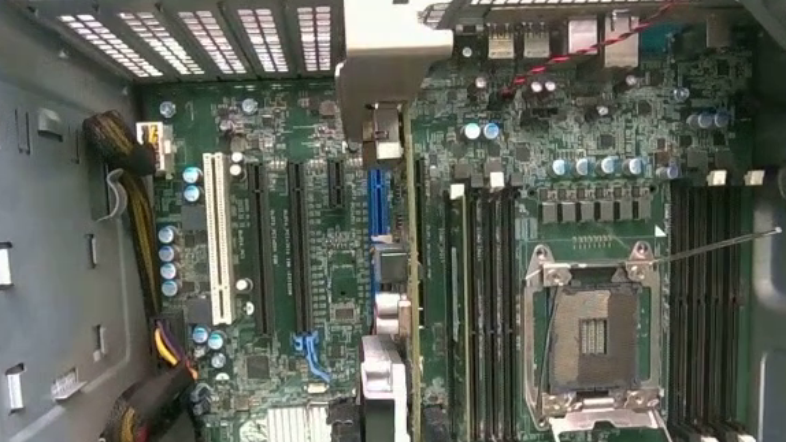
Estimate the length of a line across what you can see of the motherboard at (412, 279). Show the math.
Real size ≈ 31.7 cm
Edges: (162, 279), (748, 279)
Apparent size = 748 - 162 = 586 px
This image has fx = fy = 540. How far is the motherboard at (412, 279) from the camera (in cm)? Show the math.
Distance from the camera = focal length × real size / apparent size = 540 × 31.7 / 586 = 29.2 cm
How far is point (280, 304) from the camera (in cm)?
28.4
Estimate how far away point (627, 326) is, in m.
0.291
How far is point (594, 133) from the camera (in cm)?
28.5
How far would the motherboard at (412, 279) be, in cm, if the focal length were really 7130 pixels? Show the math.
Distance from the camera = focal length × real size / apparent size = 7130 × 31.7 / 586 = 385.7 cm
